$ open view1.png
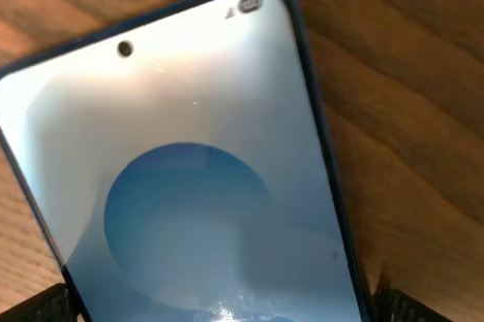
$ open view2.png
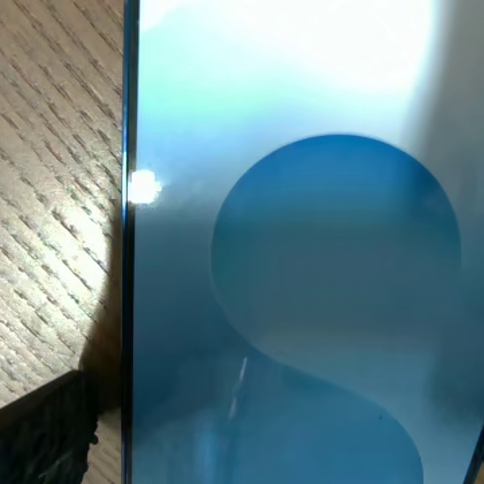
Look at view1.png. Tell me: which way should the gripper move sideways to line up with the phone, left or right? Left
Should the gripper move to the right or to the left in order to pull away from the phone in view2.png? Left
